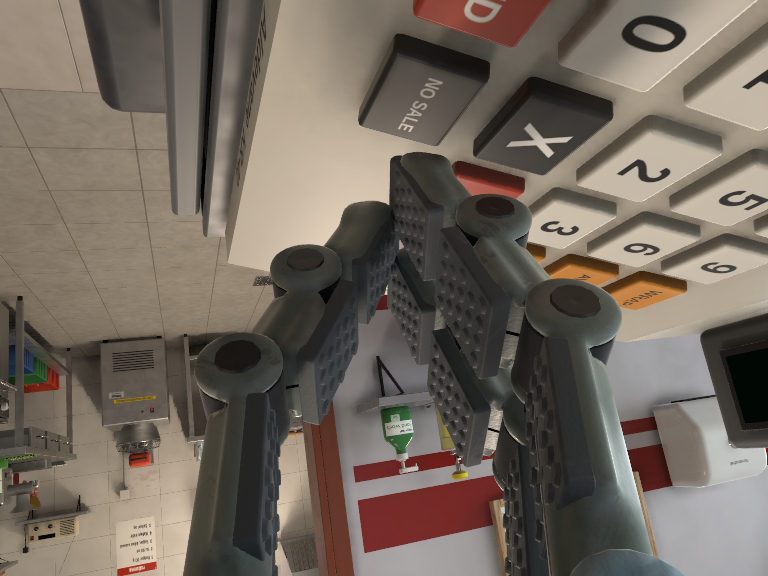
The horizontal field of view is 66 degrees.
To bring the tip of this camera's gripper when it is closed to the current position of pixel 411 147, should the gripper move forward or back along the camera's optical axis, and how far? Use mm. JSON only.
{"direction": "forward", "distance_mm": 30}

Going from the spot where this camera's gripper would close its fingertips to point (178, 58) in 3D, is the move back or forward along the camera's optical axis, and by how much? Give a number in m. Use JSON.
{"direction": "forward", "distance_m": 0.033}

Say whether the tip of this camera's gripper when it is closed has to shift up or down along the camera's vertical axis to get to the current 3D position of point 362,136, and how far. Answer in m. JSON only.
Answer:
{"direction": "up", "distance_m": 0.034}

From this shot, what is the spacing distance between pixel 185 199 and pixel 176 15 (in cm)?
12.0

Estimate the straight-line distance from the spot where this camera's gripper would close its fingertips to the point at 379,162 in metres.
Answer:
0.049

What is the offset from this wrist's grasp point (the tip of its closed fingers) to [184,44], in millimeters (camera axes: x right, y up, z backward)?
(-61, 61, -28)

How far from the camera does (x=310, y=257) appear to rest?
12.4cm

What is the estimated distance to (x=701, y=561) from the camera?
1.790m

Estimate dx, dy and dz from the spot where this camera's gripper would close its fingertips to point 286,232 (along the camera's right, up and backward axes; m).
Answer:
(-0.043, 0.013, -0.099)

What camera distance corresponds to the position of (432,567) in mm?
1540

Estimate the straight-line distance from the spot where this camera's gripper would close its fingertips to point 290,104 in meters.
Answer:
0.052

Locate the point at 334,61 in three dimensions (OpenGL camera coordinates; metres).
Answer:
(-0.012, 0.055, -0.143)

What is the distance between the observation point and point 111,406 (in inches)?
178.90

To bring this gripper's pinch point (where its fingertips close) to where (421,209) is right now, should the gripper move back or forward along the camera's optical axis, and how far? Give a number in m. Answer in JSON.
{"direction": "back", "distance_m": 0.026}

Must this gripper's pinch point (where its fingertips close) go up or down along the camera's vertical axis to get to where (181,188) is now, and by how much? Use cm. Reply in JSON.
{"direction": "up", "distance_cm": 3.4}

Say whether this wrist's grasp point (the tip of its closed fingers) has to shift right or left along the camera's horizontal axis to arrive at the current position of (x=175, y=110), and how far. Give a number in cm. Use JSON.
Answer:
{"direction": "left", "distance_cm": 7.4}

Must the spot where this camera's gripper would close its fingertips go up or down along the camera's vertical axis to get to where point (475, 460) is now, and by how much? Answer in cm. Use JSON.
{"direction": "down", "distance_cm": 4.5}

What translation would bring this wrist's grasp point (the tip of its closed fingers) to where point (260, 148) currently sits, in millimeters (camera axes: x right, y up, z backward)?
(-41, 34, -39)
